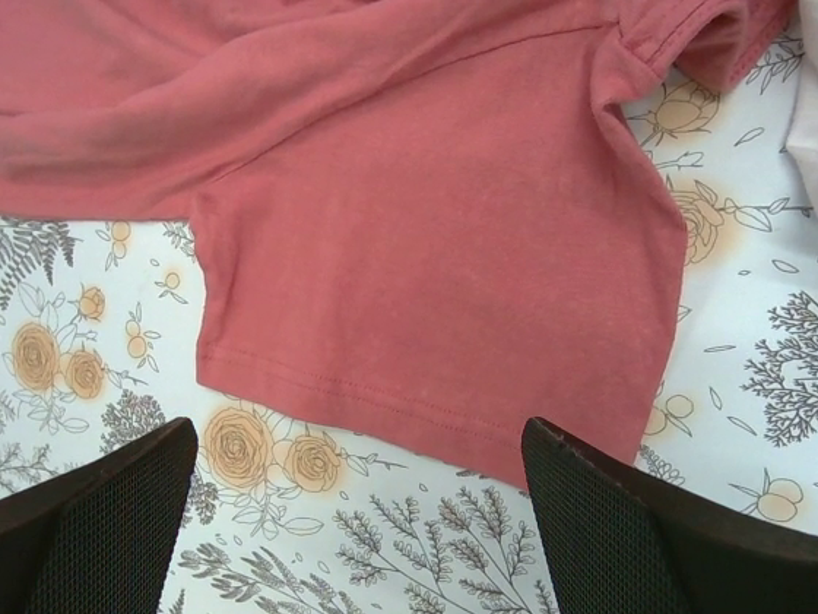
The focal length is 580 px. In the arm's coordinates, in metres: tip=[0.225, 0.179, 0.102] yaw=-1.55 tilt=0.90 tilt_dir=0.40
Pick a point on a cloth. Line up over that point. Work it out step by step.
Cloth: at (418, 293)
Where the gripper would land: (453, 393)
Gap right in the picture ≈ -0.014 m
Gap up in the picture ≈ 0.040 m
Picture right, in the arm's axes = (cos(yaw), sin(yaw)) = (cos(-1.55), sin(-1.55)) = (0.021, -1.000)
Picture up, in the arm's axes = (-sin(yaw), cos(yaw)) = (1.000, 0.021)
Move = gap right * picture right + gap up * picture up = -0.014 * (0.021, -1.000) + 0.040 * (1.000, 0.021) = (0.040, 0.015) m
Goal = tip + move = (0.225, 0.179) + (0.040, 0.015) = (0.265, 0.194) m
Length of the move = sqrt(0.040^2 + 0.015^2) = 0.043 m
Lined up before the move (within 0.02 m)? 0.043 >= 0.02, so no
